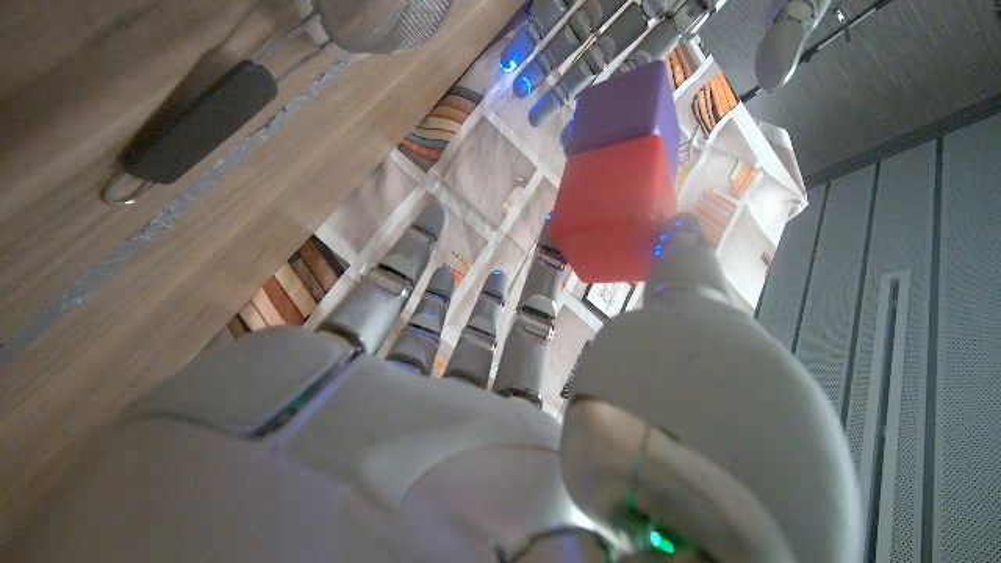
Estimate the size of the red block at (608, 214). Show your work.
True size ≈ 4.4 cm
Endpoints: (551, 226), (674, 202)
Size in pixels = sqrt((674 - 551)^2 + (226 - 202)^2) = 125 px
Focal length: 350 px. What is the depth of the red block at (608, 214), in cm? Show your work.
Distance from the camera = focal length * true size / size in pixels = 350 * 4.4 / 125 = 12.3 cm
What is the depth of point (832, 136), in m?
1.706
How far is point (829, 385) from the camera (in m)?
1.340
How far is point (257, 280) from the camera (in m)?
0.441
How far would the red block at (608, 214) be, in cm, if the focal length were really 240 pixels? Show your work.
Distance from the camera = focal length * true size / size in pixels = 240 * 4.4 / 125 = 8.4 cm
